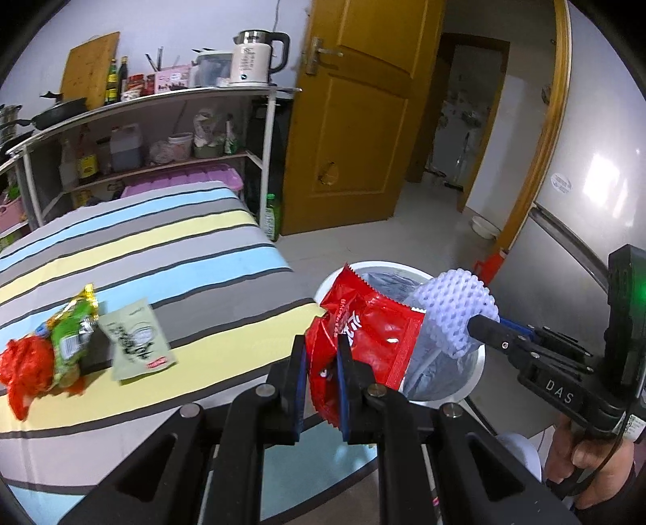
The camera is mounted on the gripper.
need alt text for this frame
A black robotic gripper holds a crumpled red packet over a lined bin in a kitchen.

whats closer to the camera the yellow-brown door near (355, 113) or the red snack wrapper near (365, 343)
the red snack wrapper

In terms of depth, which comes first from the camera: pixel (160, 138) or the pale green sachet near (135, 341)?
the pale green sachet near (135, 341)

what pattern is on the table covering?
multicoloured stripes

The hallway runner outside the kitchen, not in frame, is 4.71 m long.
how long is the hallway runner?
4.71 m

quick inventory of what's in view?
A gripper holding a red packet, a bin, a table with a few wrappers, a shelf of kitchen items, a door and a fridge.

